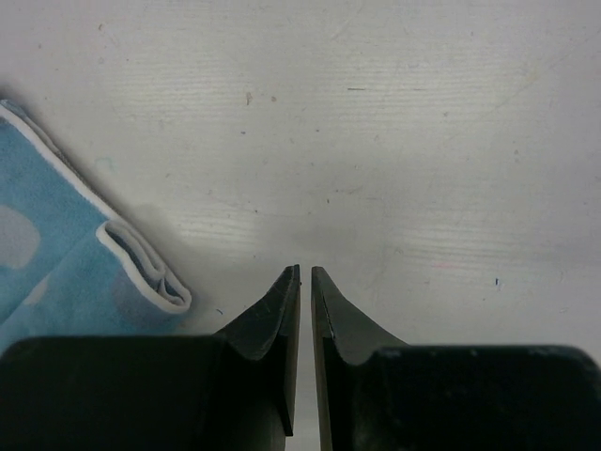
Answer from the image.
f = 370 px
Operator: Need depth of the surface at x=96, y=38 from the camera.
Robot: 22.3 cm.
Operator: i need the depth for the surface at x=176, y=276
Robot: 25.3 cm.
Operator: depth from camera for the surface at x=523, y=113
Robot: 19.9 cm.
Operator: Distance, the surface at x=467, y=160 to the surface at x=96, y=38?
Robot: 23.4 cm.
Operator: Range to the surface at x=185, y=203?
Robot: 23.9 cm.
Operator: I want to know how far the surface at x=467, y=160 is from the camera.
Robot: 20.9 cm.
